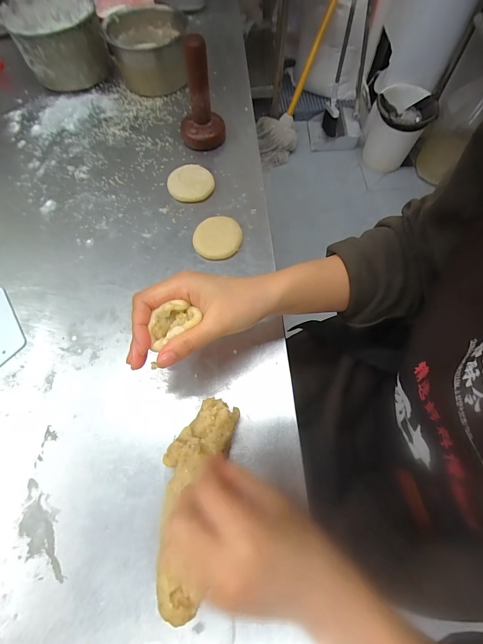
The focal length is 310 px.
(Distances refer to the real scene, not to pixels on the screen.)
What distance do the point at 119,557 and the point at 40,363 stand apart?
0.704 ft

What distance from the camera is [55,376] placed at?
0.342 meters

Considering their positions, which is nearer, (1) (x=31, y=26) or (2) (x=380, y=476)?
(2) (x=380, y=476)

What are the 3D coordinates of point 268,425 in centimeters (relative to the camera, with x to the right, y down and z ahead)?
(2.8, 10.7, 32.0)

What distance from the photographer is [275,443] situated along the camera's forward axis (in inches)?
12.25

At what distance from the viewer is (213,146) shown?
1.586 feet

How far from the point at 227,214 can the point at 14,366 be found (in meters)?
0.322

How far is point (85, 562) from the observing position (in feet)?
0.901

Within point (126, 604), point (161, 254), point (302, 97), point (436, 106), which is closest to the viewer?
point (126, 604)

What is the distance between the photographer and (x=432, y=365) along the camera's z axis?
0.228m

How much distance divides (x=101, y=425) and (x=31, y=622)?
15.9cm

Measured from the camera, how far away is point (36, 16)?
52.5cm

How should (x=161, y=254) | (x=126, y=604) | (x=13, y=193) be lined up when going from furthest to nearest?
1. (x=13, y=193)
2. (x=161, y=254)
3. (x=126, y=604)

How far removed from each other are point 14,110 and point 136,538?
2.168 ft

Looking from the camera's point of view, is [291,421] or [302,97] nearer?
[291,421]

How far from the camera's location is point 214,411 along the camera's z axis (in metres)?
0.295

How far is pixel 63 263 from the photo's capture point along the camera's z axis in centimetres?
39.8

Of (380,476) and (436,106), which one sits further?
(436,106)

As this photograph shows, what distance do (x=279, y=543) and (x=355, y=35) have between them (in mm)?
2099

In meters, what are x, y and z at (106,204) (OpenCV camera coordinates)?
(-0.191, -0.166, 0.437)

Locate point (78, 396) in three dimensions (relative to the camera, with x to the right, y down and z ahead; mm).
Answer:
(-175, 81, 333)

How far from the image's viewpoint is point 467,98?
4.331 feet

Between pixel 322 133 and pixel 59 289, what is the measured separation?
1.747m
